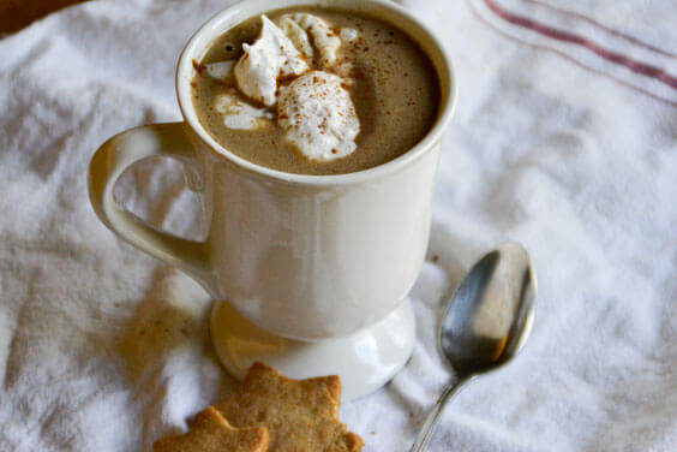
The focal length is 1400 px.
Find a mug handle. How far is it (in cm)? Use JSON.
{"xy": [129, 220], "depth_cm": 44.8}
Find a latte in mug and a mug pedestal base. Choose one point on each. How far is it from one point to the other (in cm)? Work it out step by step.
Latte in mug: pixel (316, 90), depth ≈ 41.9 cm
Mug pedestal base: pixel (321, 355), depth ≈ 47.6 cm
Difference in the image plane ≈ 8.6 cm
Depth difference = 47.6 - 41.9 = 5.7 cm
Straight-line distance = √(difference in the image plane² + depth difference²) = √(8.6² + 5.7²) = 10.3 cm
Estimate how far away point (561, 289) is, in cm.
49.7
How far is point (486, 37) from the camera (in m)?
0.577
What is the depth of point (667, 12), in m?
0.574
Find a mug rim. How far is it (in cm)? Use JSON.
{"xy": [312, 0], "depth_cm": 45.2}
